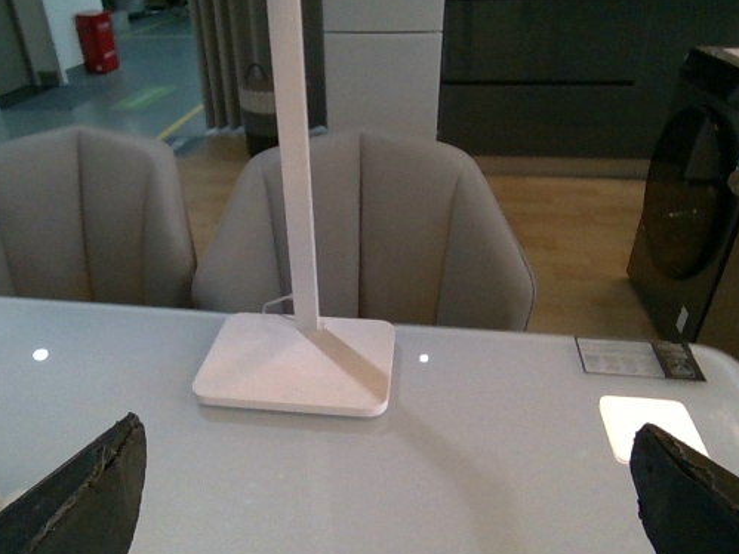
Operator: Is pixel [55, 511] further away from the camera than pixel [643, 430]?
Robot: nope
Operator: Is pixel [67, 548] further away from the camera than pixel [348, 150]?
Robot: nope
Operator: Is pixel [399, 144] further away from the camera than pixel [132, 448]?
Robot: yep
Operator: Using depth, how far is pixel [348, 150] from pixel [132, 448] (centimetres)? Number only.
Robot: 85.4
